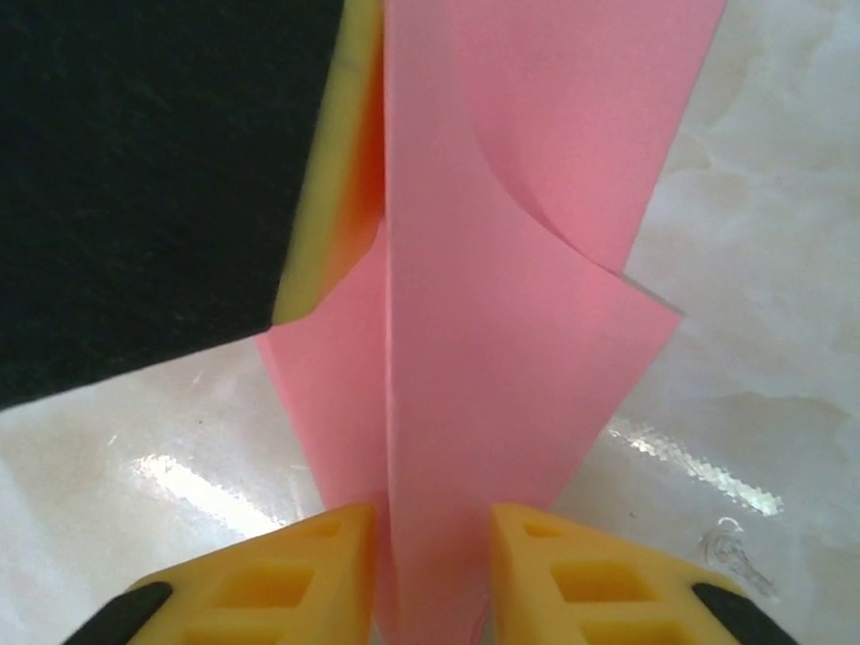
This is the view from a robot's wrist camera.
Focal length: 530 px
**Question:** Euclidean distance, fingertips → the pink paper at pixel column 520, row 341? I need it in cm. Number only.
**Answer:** 3.7

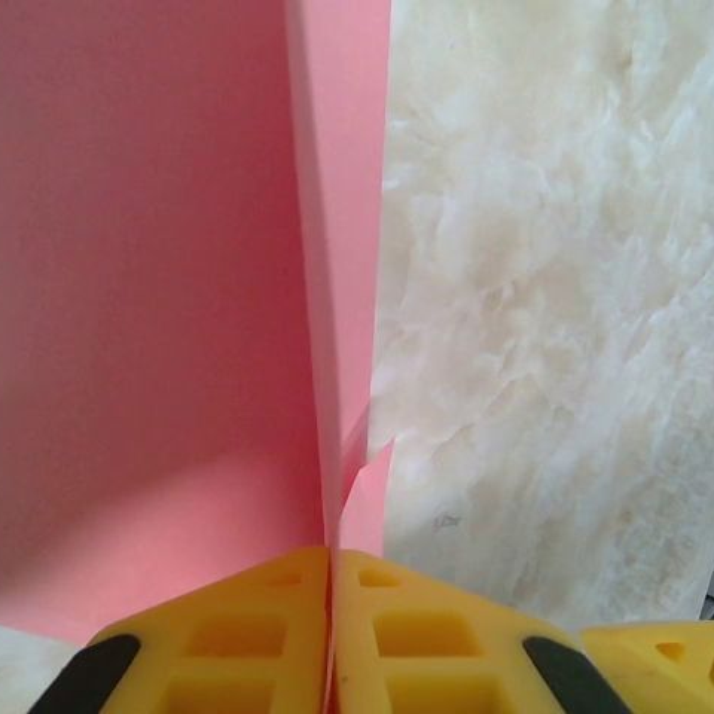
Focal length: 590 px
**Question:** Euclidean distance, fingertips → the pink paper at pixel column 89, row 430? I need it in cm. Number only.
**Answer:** 4.6

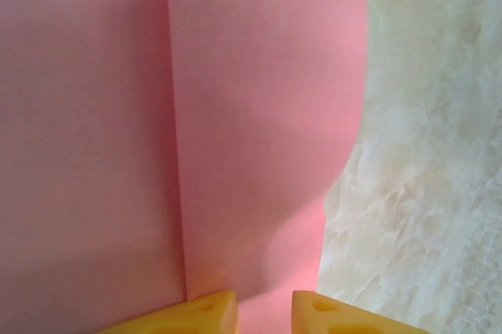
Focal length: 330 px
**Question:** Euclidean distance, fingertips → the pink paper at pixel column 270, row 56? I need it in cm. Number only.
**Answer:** 6.7

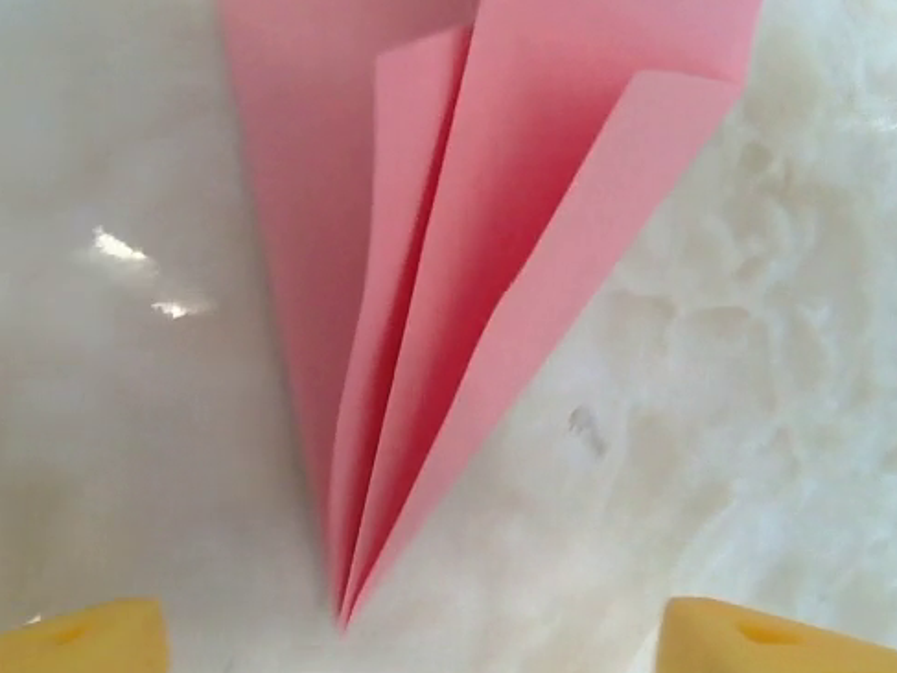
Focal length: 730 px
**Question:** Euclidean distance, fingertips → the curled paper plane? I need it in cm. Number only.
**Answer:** 7.9

